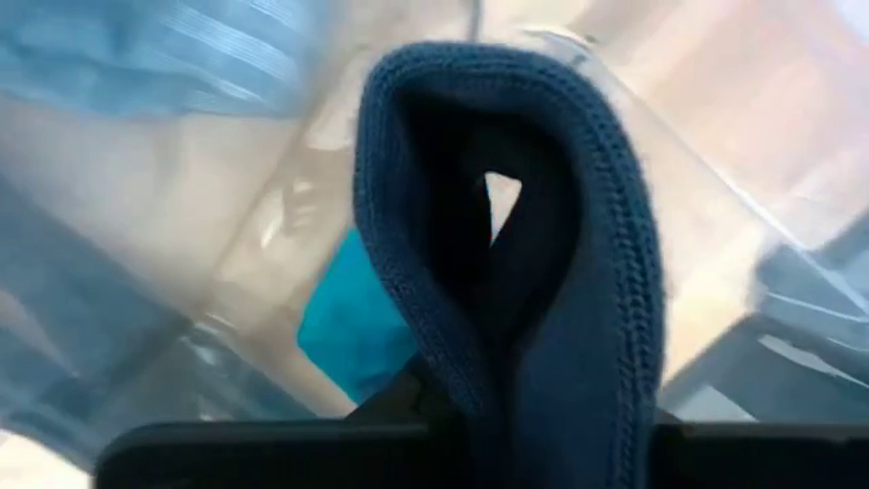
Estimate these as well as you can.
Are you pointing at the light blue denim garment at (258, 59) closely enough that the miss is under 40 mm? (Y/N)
N.

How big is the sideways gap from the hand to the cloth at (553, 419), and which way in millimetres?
Right by 5 mm.

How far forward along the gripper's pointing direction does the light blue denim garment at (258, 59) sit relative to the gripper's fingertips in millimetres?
93 mm.

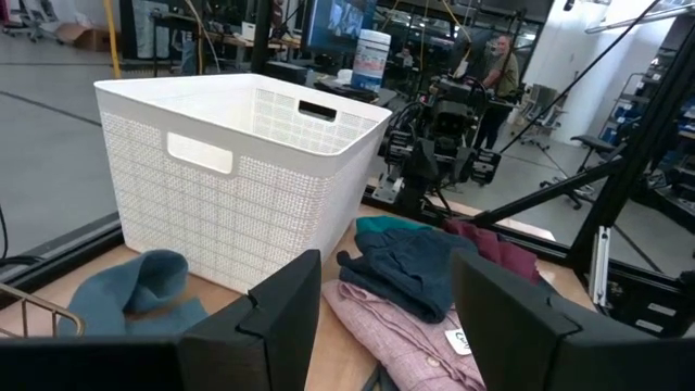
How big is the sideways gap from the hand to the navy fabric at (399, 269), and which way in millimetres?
Right by 51 mm.

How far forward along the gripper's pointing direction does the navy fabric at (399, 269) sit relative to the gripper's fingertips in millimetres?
294 mm.

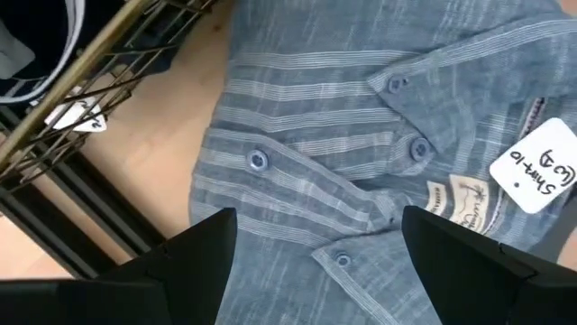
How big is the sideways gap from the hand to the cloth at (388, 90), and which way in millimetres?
Right by 40 mm.

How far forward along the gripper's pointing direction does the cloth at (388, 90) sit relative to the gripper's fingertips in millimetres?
58 mm.

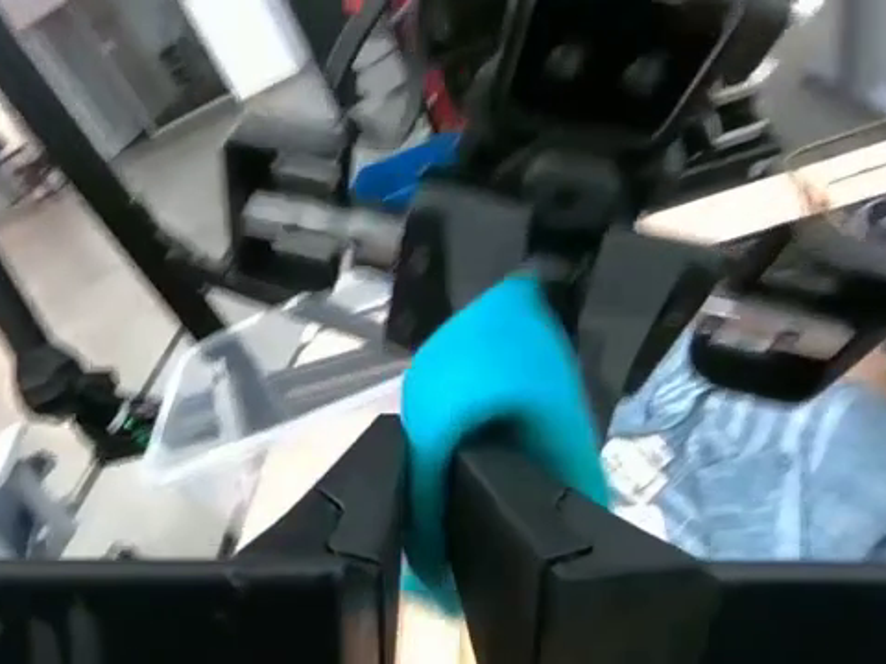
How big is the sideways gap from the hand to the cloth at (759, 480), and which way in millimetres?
Right by 223 mm.

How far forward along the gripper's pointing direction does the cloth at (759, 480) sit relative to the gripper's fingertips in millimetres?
197 mm.

